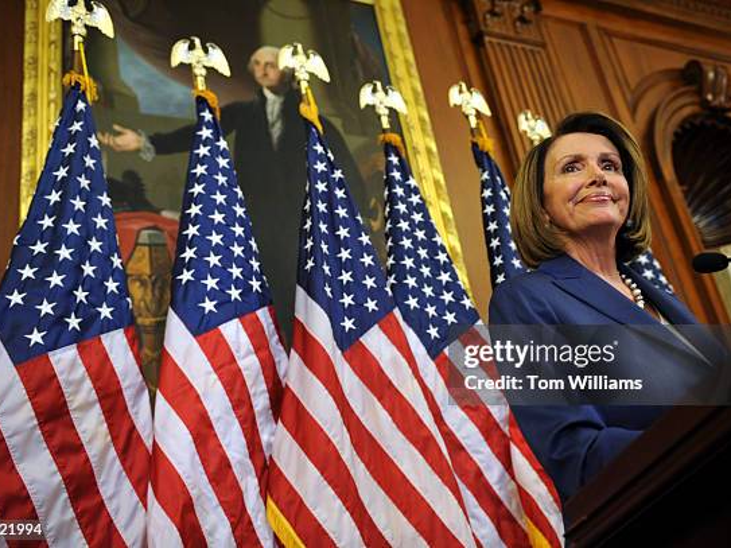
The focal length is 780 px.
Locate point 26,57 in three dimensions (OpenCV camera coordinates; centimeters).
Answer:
(-185, -118, 429)

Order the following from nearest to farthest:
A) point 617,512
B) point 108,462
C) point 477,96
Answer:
point 617,512 < point 108,462 < point 477,96

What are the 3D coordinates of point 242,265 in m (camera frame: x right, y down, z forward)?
(-0.55, -0.04, 3.50)

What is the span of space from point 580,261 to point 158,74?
330 cm

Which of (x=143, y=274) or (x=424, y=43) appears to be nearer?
(x=143, y=274)

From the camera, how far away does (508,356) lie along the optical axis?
1.63 m

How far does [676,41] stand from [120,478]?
6.14 m

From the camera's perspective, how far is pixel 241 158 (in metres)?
4.47

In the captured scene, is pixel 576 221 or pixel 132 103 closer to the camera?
pixel 576 221

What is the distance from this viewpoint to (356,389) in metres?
3.32

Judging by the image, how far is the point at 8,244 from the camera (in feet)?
12.4

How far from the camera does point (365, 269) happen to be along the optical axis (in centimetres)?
376

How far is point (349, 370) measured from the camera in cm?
336

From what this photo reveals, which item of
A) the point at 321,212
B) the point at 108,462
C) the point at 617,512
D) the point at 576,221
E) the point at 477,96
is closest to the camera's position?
the point at 617,512

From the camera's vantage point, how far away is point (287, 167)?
4.53 meters

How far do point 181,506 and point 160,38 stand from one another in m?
3.05

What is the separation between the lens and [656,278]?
4.38 m

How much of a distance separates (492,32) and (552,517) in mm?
3813

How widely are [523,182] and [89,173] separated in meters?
2.11

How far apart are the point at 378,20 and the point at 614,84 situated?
2050 mm

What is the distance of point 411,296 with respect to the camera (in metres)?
3.91

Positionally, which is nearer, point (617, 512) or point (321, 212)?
point (617, 512)

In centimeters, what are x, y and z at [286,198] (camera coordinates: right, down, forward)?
(-45, -42, 442)
